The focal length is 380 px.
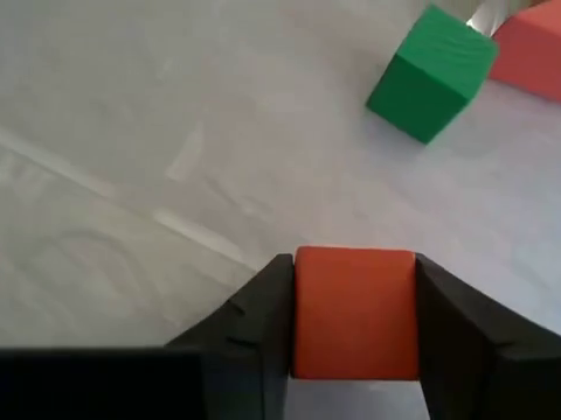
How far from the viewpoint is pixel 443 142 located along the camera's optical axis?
153mm

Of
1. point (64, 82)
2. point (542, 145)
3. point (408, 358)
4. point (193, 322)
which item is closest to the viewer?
point (408, 358)

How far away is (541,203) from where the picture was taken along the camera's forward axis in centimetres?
15.0

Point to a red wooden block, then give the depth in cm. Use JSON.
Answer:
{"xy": [558, 53], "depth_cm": 14.0}

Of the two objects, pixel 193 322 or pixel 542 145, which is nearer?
pixel 193 322

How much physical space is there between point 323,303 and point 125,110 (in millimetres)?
101

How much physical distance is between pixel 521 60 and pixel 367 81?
64 millimetres

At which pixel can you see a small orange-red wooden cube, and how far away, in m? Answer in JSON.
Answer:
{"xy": [354, 312], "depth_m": 0.087}

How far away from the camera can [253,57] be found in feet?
0.508

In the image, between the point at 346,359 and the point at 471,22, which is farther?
the point at 471,22

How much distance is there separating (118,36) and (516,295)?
180 mm

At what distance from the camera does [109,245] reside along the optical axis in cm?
12.2

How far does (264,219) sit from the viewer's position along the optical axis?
13.2 centimetres

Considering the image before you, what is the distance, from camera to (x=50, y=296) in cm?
11.5

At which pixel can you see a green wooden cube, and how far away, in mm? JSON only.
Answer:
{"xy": [430, 72], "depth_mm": 121}

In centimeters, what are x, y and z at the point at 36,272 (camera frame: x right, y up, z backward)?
(-7.1, -1.8, -11.7)

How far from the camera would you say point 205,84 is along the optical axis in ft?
0.483

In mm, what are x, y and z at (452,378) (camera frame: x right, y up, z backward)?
(34, -34, -72)

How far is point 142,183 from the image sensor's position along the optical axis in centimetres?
13.1

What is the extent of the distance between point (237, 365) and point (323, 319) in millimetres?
42
